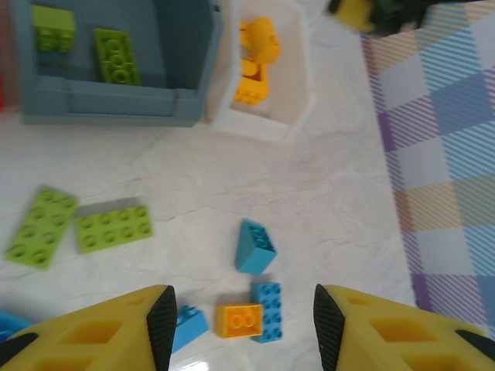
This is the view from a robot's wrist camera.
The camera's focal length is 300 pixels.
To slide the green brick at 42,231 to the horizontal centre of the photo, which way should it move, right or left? Right.
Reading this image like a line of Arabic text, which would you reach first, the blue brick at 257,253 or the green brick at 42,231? The blue brick.
